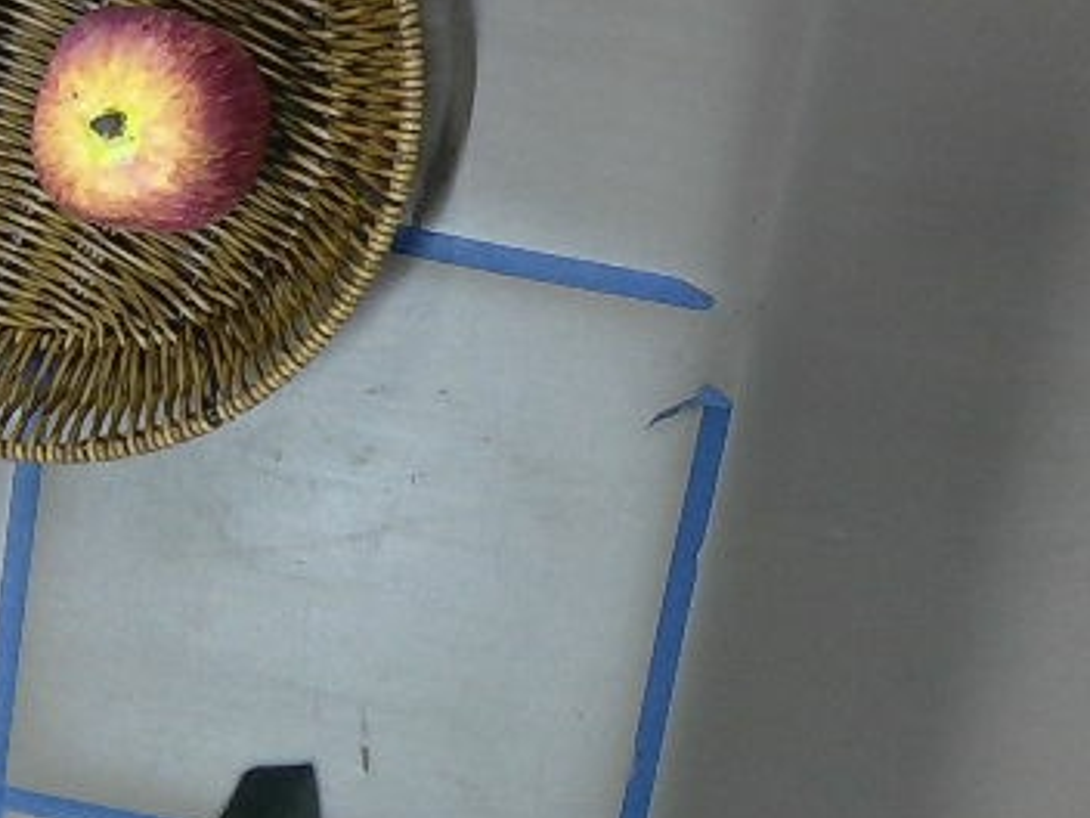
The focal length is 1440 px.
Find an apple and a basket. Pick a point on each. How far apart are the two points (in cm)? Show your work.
Apple: pixel (153, 119), depth: about 42.0 cm
Basket: pixel (366, 258), depth: about 45.6 cm
Difference in the image plane: about 6.8 cm
Depth difference = 45.6 - 42.0 = 3.6 cm
Distance = sqrt(difference in the image plane^2 + depth difference^2) = sqrt(6.8^2 + 3.6^2) = 7.7 cm
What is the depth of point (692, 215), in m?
0.490
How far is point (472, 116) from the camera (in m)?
0.487
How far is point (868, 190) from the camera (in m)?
0.486
